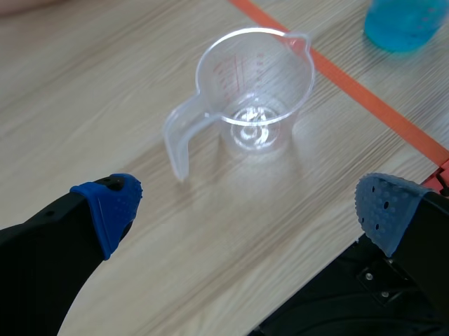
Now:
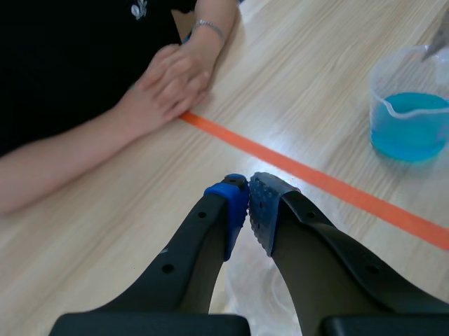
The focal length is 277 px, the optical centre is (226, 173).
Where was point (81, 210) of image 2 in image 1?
[65, 32]
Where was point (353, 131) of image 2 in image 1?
[351, 15]
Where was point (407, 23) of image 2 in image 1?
out of view
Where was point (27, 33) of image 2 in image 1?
out of view
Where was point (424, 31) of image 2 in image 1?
out of view
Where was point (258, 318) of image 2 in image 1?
[215, 144]
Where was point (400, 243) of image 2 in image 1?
[353, 113]
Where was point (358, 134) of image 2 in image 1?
[354, 20]
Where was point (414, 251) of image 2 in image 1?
[361, 120]
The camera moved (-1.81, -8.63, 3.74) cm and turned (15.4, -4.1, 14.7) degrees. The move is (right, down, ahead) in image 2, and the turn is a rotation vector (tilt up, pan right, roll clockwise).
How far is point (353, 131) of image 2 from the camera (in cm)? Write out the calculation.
Match in image 1: (351, 15)
Lens distortion: small
Without the rotation = (351, 15) rotated by (-15.4, 4.1, -14.7) degrees = (327, 73)
Parallax in y = 73 - 131 = -58 px
Pixels from centre = 73 - 173 = -100 px
Depth = (focal length * move down - pixels from centre * move ahead) / parallax = (277 * (-8.63) - (-100) * 3.74) / (-58) = (-2390.51 - (-374)) / (-58) = -2016.51 / (-58) = 34.8 cm
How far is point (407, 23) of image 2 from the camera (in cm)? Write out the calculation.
Match in image 1: out of view, so can't triangulate
Depth ~ 41.7 cm
